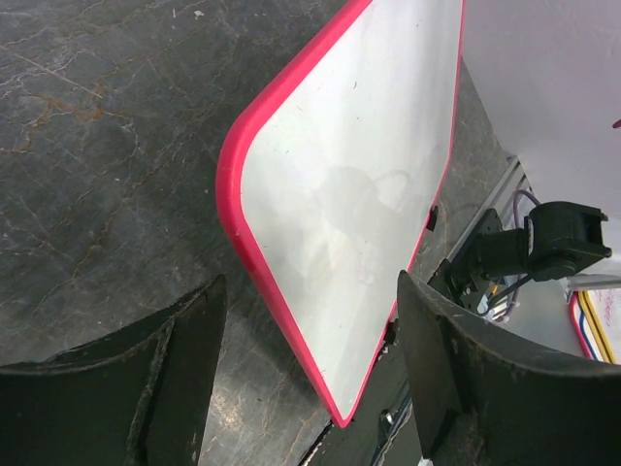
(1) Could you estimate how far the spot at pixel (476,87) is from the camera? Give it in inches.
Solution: 27.9
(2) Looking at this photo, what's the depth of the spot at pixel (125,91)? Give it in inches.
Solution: 10.4
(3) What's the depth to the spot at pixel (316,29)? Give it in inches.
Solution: 16.5
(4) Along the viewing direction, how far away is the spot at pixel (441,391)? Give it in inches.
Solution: 3.7
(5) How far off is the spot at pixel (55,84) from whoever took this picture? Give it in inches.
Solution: 9.3
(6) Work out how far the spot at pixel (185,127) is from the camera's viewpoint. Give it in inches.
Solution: 11.4
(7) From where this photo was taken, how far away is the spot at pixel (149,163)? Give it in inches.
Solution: 10.5
